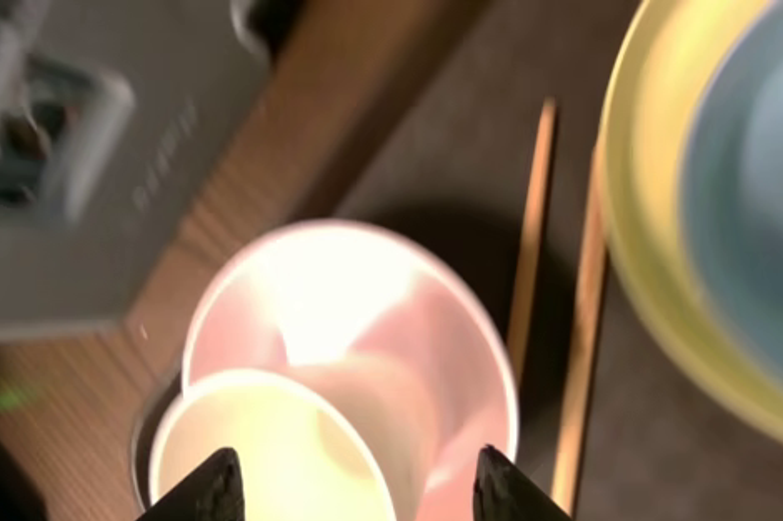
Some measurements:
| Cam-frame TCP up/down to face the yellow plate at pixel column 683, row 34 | Up. |
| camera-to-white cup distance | 14 centimeters. |
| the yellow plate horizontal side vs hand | Right. |
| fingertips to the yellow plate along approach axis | 11 centimeters. |
